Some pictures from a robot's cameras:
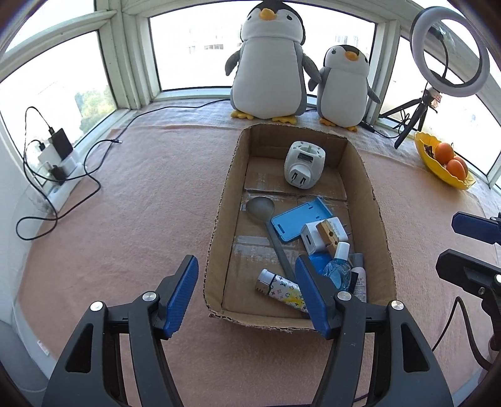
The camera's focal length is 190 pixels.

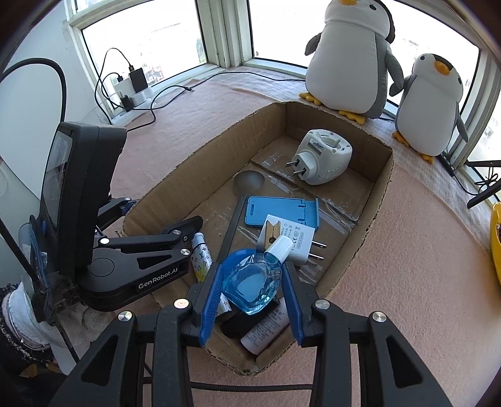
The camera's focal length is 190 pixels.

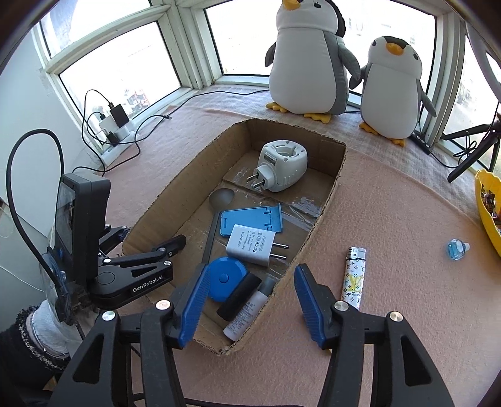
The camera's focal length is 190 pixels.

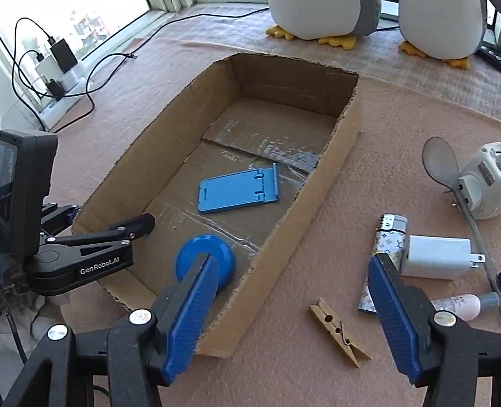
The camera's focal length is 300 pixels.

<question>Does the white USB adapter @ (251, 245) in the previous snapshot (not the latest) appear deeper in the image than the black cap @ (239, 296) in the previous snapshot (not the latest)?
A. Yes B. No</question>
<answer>A. Yes</answer>
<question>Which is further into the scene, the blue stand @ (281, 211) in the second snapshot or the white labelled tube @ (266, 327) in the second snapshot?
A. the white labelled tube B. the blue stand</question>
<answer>B. the blue stand</answer>
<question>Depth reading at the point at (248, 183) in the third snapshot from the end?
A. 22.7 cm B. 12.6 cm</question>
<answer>A. 22.7 cm</answer>
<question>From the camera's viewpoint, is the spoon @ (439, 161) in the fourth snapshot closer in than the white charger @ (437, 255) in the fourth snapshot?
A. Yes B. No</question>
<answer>B. No</answer>
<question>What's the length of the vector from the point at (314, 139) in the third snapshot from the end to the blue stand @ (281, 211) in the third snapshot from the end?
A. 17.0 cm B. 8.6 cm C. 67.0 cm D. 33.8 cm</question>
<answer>B. 8.6 cm</answer>
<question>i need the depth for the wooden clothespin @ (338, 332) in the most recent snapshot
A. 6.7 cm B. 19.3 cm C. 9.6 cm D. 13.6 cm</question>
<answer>B. 19.3 cm</answer>
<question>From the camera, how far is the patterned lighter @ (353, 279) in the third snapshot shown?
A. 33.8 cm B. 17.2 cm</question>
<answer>B. 17.2 cm</answer>
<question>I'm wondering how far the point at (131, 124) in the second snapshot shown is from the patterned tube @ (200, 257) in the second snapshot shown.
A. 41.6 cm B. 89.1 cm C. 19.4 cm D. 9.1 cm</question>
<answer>A. 41.6 cm</answer>
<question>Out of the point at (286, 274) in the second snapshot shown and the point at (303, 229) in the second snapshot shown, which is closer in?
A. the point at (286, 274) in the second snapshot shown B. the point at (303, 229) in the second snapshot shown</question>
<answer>A. the point at (286, 274) in the second snapshot shown</answer>
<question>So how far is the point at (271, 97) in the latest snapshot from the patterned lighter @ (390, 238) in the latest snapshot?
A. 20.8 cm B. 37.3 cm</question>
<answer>A. 20.8 cm</answer>
